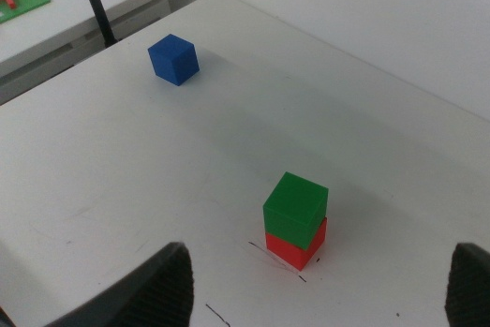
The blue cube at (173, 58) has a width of 2.9 inches.
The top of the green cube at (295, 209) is 4.0 inches above the table.
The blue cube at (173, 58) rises 2.1 inches from the table.
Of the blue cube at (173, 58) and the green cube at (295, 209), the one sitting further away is the blue cube.
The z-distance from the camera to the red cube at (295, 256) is 18.2 inches.
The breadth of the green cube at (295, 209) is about 2.4 inches.
